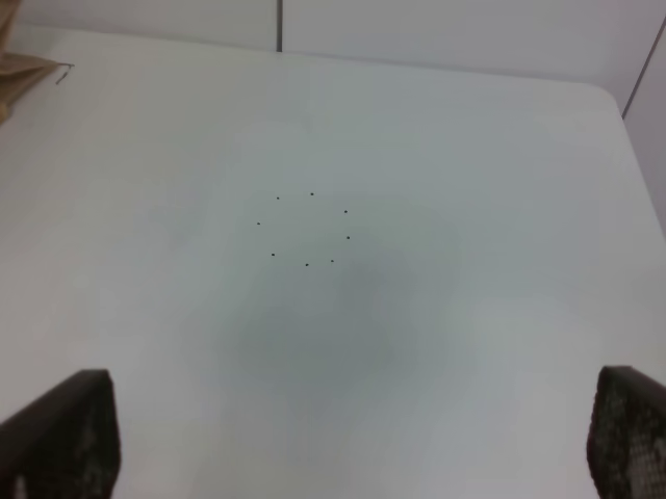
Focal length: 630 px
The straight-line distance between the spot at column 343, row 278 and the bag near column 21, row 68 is 381 millimeters.
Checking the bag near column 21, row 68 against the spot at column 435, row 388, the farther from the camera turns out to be the bag near column 21, row 68.
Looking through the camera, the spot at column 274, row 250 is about 510 millimeters away.
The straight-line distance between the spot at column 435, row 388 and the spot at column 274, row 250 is 169 millimeters.
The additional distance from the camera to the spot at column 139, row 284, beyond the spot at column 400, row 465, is 82 millimeters.
